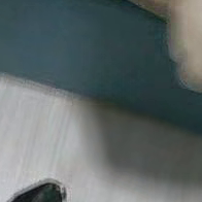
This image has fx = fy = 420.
Tell me the distance between the camera and the point at (201, 196).
46.3cm
So is the point at (59, 146) further from the camera than 20cm, would you say?
Yes
In this image, is the point at (13, 101) over 100cm away from the camera?
No
What's the camera depth reading for the point at (23, 71)?
46.3cm
Give the depth of the point at (6, 107) relative to the camera.
47.2cm
